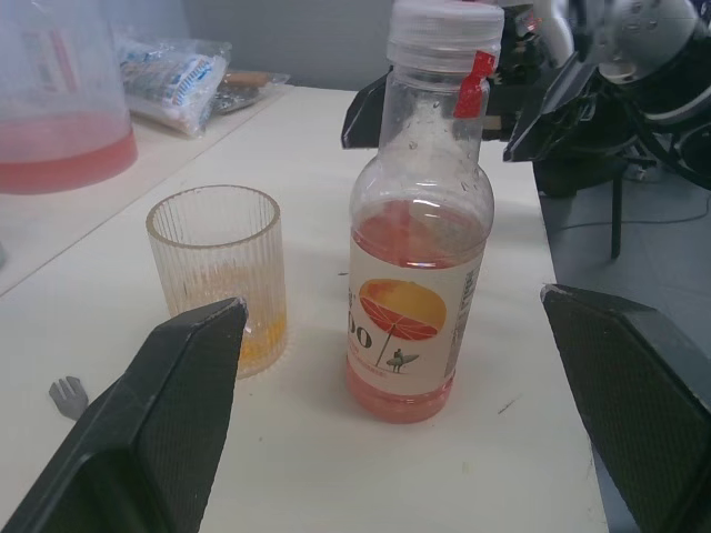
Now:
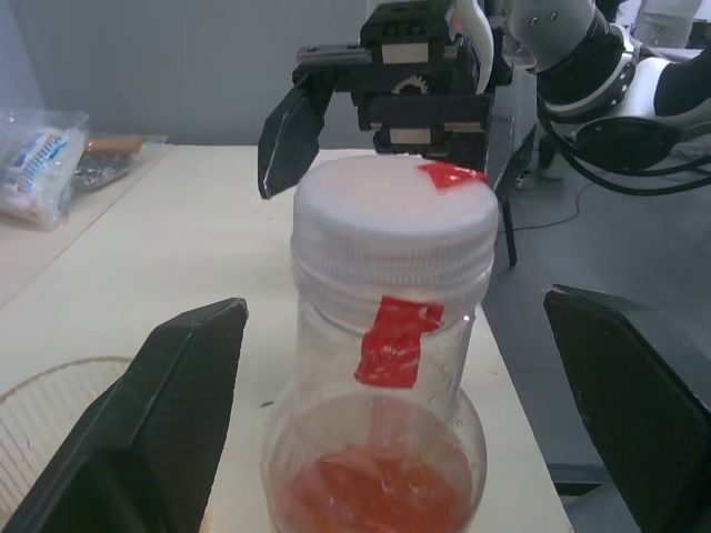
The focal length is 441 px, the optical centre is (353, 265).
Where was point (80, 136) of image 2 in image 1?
[223, 63]
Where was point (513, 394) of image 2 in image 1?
hidden
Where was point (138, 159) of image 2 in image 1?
[263, 93]
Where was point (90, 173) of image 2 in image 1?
[225, 99]
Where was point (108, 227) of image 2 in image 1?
[234, 141]
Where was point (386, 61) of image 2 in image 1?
out of view
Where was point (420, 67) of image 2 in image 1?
out of view
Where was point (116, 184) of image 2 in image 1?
[243, 111]
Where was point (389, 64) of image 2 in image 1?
out of view
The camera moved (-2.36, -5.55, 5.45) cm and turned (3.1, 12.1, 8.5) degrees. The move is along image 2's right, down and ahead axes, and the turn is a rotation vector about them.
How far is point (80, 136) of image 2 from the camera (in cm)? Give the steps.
Match in image 1: (223, 63)
Lens distortion: small
Corrected for the turn = (223, 63) rotated by (-3.1, -12.1, -8.5) degrees = (88, 103)
Parallax in y = 103 − 136 = -33 px
Pixels from centre = 103 − 265 = -162 px
Depth = (focal length × move down − pixels from centre × move ahead) / parallax = (441 × (-5.55) − (-162) × 5.45) / (-33) = (-2447.55 − (-882.9)) / (-33) = -1564.65 / (-33) = 47.4 cm
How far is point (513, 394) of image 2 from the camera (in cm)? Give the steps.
Match in image 1: hidden, so can't triangulate
Estimated depth ≈ 28.9 cm
